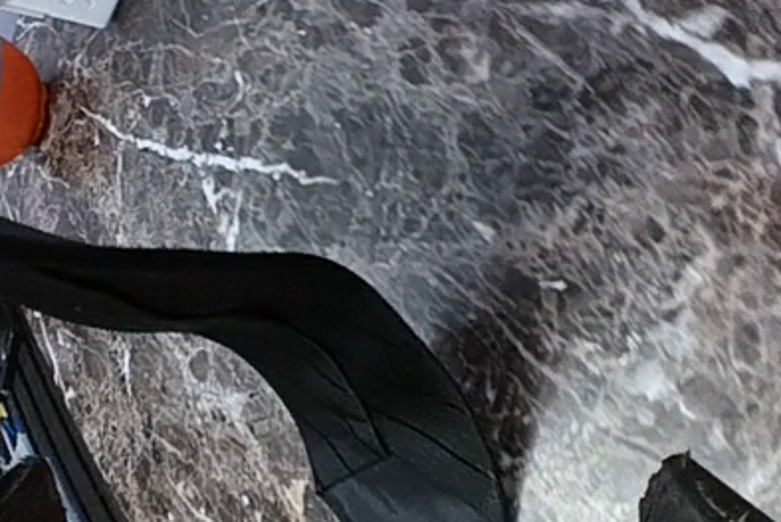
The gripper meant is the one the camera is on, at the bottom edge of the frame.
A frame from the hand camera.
**depth of the black fabric at [399, 457]
Options: 398 mm | 203 mm**
203 mm

**From the wrist camera, does the black fabric at [399, 457] show up left or right of the gripper?
Options: right | left**
right

